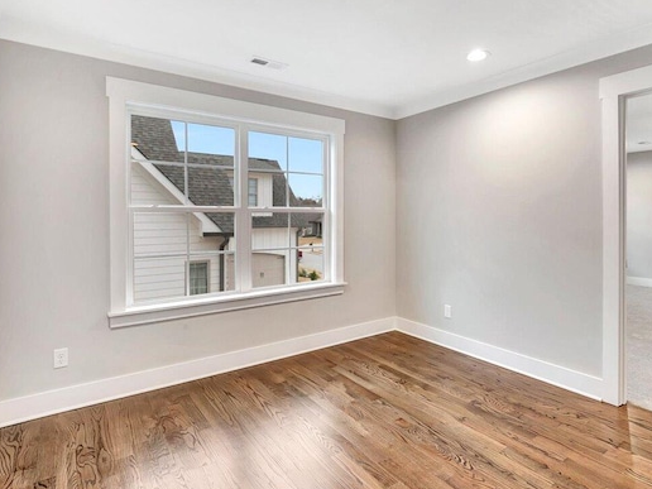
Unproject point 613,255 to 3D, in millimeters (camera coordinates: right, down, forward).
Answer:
(1969, 79, 2547)

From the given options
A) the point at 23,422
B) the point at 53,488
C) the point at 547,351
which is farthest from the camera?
the point at 547,351

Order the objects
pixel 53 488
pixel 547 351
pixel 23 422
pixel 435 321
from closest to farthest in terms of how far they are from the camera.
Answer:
pixel 53 488
pixel 23 422
pixel 547 351
pixel 435 321

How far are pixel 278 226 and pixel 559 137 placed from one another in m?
2.46

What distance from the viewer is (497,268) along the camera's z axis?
3347 mm

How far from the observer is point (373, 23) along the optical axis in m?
2.41

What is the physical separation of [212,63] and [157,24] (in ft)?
1.97

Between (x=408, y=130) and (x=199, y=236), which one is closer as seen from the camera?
(x=199, y=236)

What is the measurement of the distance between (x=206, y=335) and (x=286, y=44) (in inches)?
90.7

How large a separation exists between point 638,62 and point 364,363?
2977 mm

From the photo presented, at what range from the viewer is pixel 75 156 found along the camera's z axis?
2697 mm

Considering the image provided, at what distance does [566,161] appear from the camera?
2812 millimetres

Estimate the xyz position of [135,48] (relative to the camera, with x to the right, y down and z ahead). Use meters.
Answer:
(-1.32, -1.37, 2.80)

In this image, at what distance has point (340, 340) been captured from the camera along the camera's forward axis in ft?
13.1

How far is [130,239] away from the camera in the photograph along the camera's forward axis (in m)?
2.94

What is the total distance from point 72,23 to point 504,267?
356 cm

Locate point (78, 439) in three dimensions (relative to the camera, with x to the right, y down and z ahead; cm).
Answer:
(-145, 114, 232)

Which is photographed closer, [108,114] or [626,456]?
[626,456]

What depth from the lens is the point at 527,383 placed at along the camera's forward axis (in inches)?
116

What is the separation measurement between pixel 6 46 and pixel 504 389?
4052mm

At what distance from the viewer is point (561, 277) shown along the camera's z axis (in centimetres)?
287

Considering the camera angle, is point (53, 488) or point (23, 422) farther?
point (23, 422)

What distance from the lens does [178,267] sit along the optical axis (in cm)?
318
